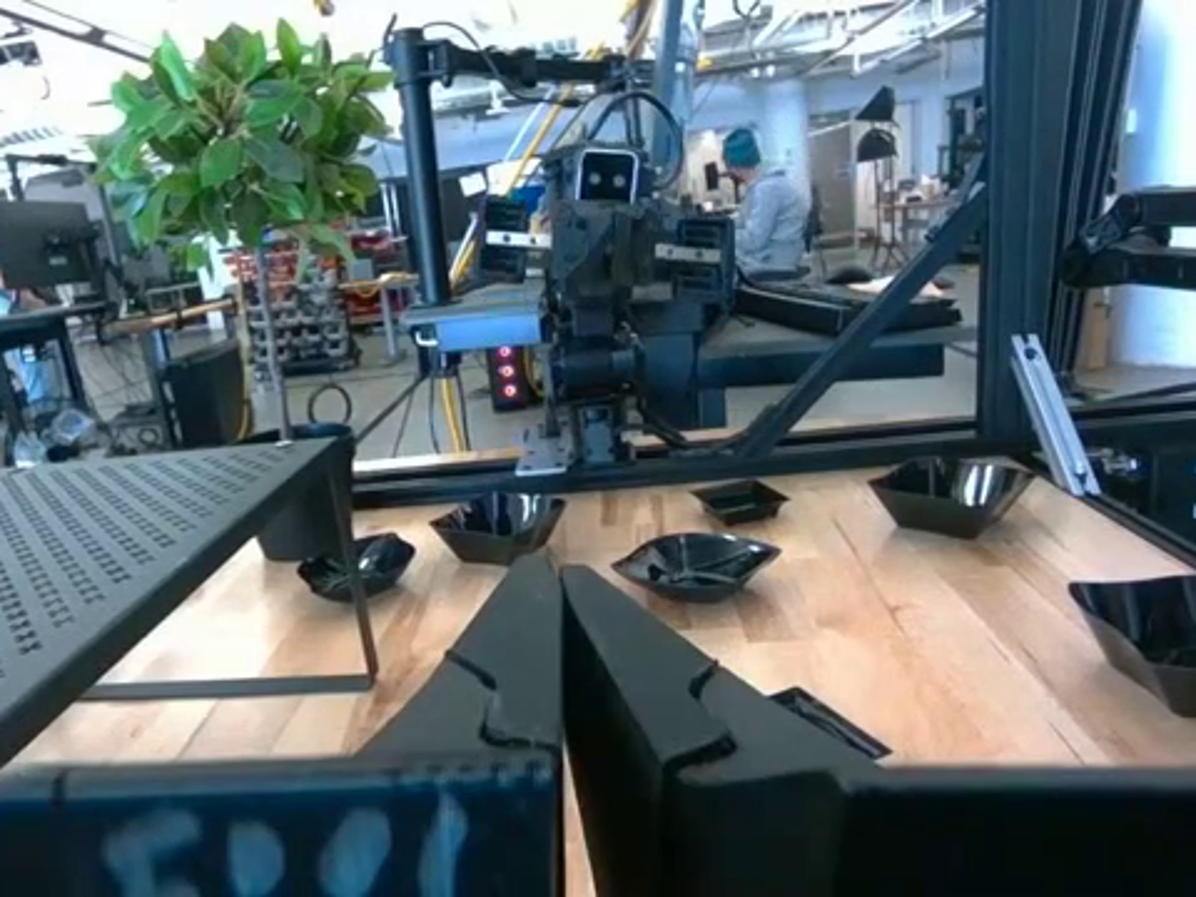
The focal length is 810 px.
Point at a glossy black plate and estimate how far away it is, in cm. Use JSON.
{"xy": [693, 569], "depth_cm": 63.9}
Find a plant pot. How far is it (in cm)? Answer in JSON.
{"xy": [305, 526], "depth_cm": 71.9}
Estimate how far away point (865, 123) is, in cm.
370.4
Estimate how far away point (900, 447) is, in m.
0.831
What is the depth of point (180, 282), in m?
4.326
